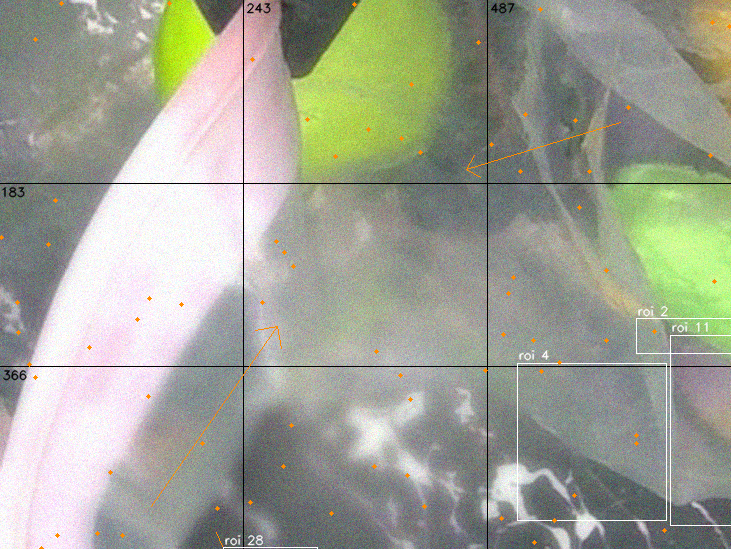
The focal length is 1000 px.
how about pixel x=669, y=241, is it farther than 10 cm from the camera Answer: yes
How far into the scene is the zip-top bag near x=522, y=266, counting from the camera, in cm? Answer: about 33.1 cm
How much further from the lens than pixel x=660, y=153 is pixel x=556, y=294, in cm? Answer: about 5.0 cm
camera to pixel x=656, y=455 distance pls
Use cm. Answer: about 36.3 cm
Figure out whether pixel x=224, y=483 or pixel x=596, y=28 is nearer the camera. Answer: pixel x=596, y=28
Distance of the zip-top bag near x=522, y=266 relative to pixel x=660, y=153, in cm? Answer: about 6.4 cm
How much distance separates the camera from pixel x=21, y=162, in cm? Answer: about 38.8 cm
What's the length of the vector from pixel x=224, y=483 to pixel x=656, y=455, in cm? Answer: about 15.7 cm
